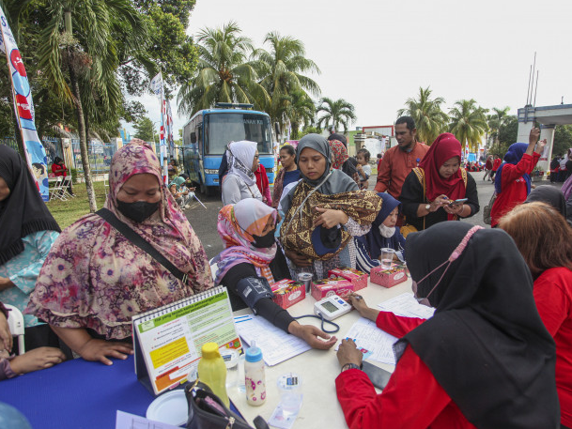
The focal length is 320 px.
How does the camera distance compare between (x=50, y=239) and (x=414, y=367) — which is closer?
(x=414, y=367)

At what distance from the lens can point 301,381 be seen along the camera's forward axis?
52.4 inches

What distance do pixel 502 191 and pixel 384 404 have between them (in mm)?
3810

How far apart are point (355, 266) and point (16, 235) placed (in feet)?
7.63

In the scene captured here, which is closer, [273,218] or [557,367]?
[557,367]

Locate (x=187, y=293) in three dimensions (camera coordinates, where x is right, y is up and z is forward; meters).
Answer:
(-0.53, -0.42, 1.69)

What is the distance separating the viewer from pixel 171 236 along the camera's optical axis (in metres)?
1.70

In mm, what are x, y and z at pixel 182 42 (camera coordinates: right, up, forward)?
(-3642, 6047, 11146)

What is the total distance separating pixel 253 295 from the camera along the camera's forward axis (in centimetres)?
189

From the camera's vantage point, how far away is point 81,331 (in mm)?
1496

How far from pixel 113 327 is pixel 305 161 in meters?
1.65

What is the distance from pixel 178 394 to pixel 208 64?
64.6 ft

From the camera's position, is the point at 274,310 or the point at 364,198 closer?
the point at 274,310

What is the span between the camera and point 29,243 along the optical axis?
188cm

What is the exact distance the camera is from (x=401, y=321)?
174 cm

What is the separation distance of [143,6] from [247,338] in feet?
43.8

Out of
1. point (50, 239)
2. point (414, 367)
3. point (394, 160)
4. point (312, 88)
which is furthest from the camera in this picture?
point (312, 88)

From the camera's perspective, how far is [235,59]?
18153 mm

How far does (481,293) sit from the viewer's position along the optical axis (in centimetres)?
104

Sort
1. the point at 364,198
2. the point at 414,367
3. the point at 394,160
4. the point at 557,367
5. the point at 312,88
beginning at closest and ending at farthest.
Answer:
the point at 414,367 → the point at 557,367 → the point at 364,198 → the point at 394,160 → the point at 312,88

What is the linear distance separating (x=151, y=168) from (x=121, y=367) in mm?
950

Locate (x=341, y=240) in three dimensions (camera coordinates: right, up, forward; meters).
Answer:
(0.42, -0.20, 2.41)

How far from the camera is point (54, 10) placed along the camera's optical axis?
6894 millimetres
